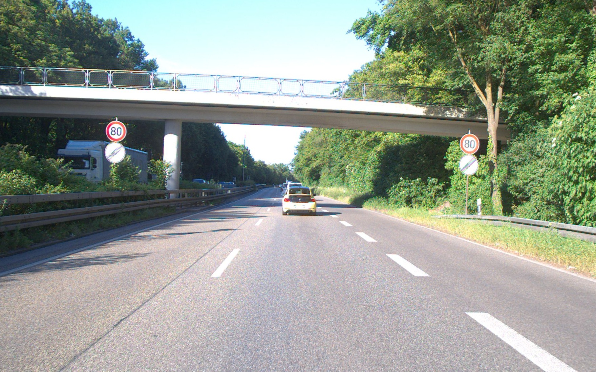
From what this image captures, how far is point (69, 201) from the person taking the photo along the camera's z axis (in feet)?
51.3

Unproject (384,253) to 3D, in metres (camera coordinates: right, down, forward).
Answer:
(2.05, 1.53, 12.96)

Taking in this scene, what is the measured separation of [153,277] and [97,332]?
138 inches

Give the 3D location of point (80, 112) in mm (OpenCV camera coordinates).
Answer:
(-12834, -4134, 32513)

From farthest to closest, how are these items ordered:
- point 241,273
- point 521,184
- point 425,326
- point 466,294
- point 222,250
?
point 521,184
point 222,250
point 241,273
point 466,294
point 425,326

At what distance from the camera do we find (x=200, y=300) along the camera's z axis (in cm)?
751

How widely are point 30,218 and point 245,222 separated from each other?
10815 millimetres

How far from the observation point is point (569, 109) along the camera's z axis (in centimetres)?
1419

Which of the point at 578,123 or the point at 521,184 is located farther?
the point at 521,184

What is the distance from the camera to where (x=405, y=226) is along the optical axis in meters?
21.9

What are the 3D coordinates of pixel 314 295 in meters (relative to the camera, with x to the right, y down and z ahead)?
(0.24, 1.52, 7.98)

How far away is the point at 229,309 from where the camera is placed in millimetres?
6932

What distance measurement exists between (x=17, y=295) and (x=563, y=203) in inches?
610

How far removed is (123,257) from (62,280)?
2843 mm

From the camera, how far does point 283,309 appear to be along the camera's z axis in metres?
6.90

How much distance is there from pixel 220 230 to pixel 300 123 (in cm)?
1508

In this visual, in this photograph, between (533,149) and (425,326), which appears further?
(533,149)

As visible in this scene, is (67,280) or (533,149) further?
(533,149)

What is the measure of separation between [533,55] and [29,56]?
36.6 m

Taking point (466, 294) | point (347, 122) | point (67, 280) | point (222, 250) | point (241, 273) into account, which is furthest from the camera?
point (347, 122)

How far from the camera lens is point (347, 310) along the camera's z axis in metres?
6.93

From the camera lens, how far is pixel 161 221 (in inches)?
886

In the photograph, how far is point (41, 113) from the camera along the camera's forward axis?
32.4m
